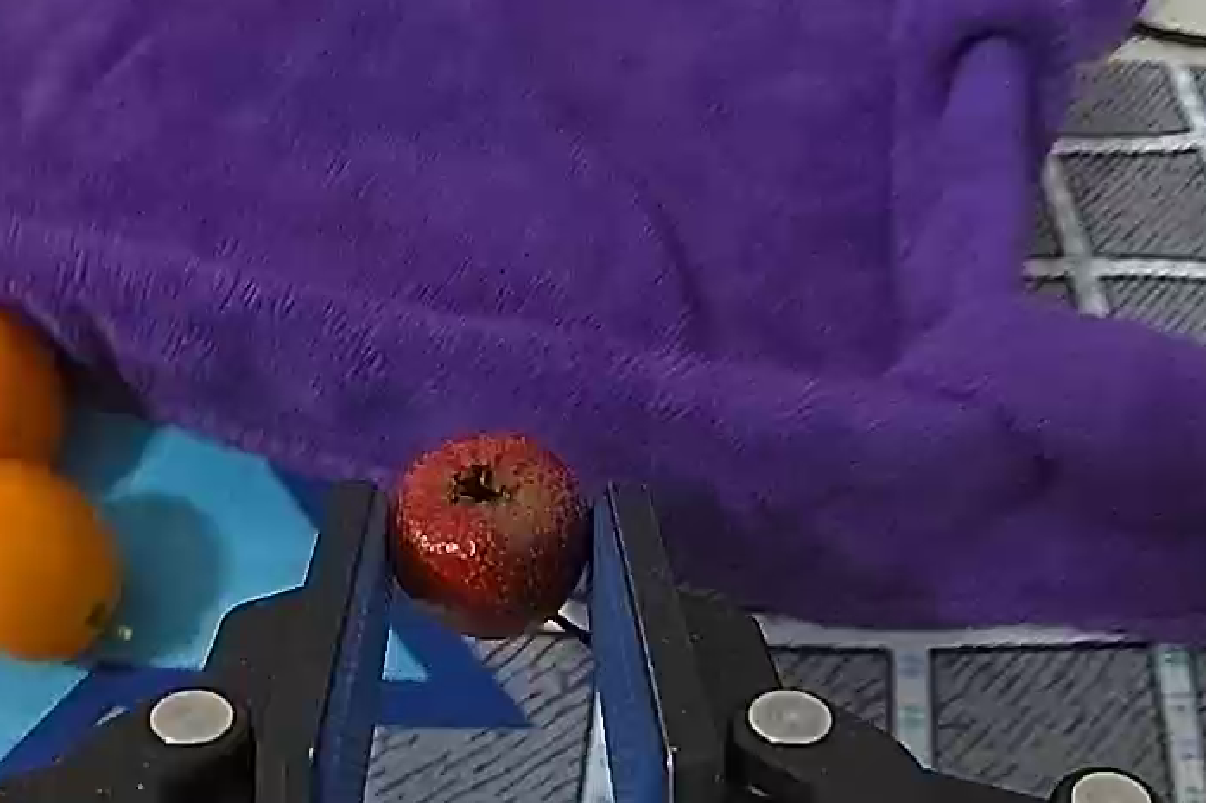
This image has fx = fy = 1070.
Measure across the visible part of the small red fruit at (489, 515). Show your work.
Actual span ≈ 2.3 cm
Opposite edges: (489, 436), (489, 638)
Apparent span = 638 − 436 = 202 px
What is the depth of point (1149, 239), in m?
0.189
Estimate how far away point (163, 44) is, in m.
0.270
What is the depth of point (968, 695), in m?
0.132
